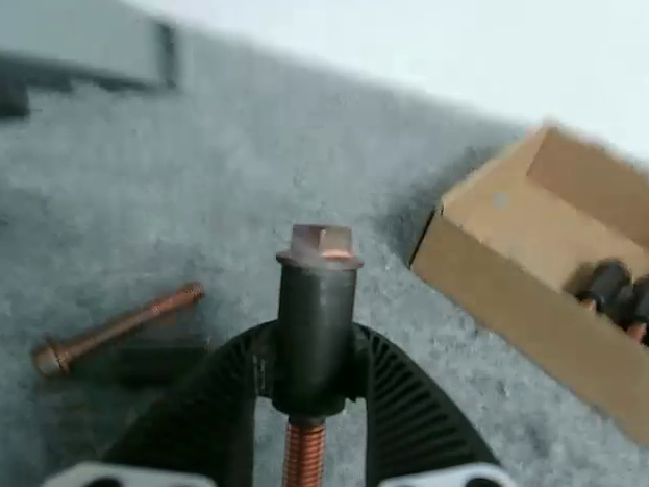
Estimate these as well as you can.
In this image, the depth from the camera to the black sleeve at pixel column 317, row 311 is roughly 109 millimeters.
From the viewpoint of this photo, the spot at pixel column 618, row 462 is 209 millimeters away.
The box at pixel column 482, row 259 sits 228 millimeters from the camera.
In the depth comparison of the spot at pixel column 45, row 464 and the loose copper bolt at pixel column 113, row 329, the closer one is the spot at pixel column 45, row 464.
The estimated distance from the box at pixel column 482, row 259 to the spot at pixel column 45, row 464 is 201 millimeters.
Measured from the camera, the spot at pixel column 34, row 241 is 242 millimeters away.
